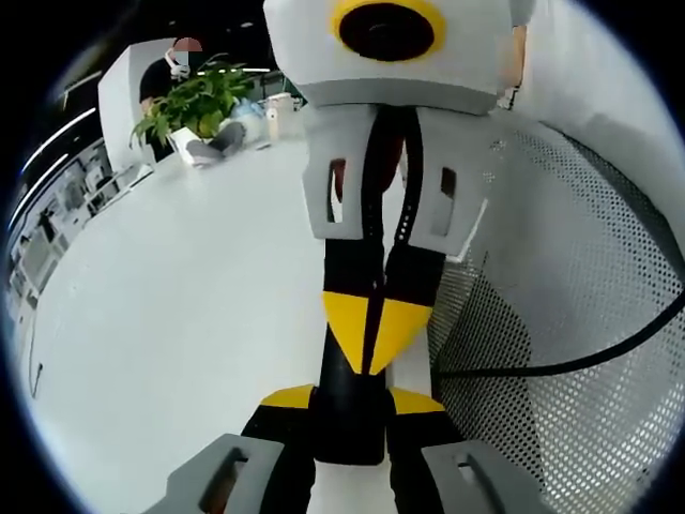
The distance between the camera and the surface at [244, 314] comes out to 16.2 centimetres.
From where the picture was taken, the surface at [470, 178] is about 7.5 centimetres away.
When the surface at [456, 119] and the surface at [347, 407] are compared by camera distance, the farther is the surface at [347, 407].
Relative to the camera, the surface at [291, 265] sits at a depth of 19.8 centimetres.
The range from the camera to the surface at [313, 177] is 8.6 centimetres.
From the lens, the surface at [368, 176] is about 8.5 centimetres away.
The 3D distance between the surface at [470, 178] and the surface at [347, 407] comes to 12.4 centimetres.
